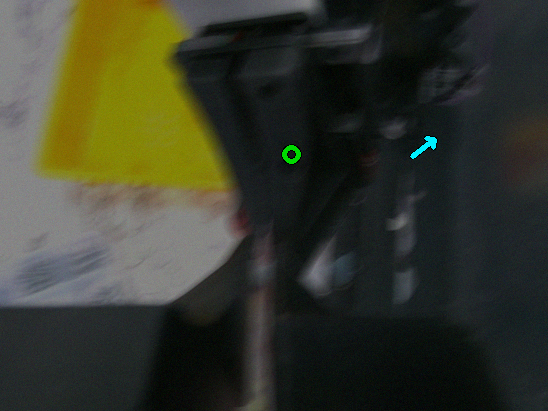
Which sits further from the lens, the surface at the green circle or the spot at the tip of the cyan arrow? the spot at the tip of the cyan arrow
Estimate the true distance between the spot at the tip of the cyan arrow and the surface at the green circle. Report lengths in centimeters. ~38.3 centimetres
